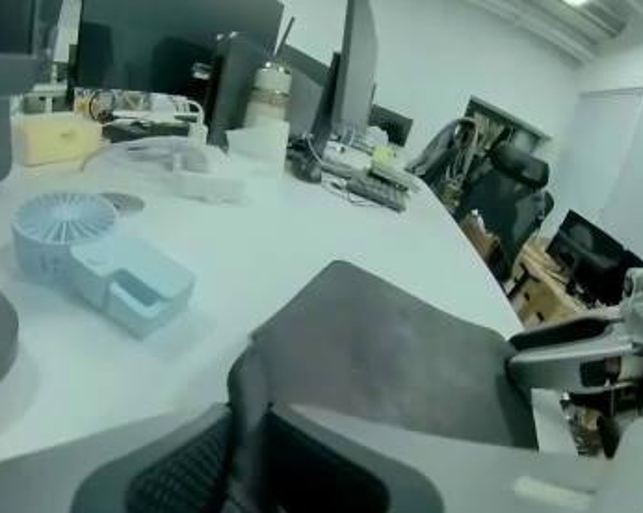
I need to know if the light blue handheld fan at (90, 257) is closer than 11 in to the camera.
yes
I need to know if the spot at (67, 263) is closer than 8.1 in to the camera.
yes
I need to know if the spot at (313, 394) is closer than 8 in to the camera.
yes
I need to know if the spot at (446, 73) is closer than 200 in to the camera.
yes
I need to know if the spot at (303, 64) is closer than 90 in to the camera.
yes
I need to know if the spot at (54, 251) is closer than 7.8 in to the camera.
yes
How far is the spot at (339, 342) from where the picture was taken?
7.1 in
